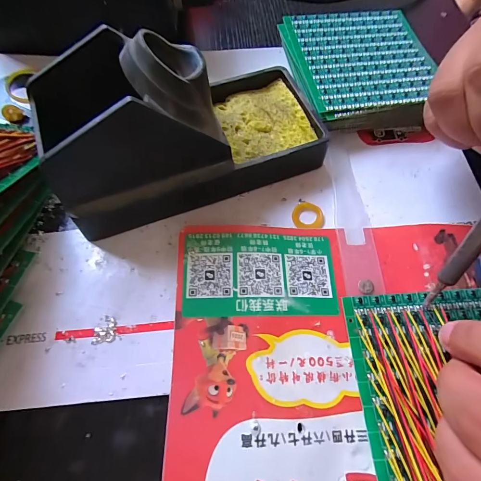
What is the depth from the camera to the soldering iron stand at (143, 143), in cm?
16.4
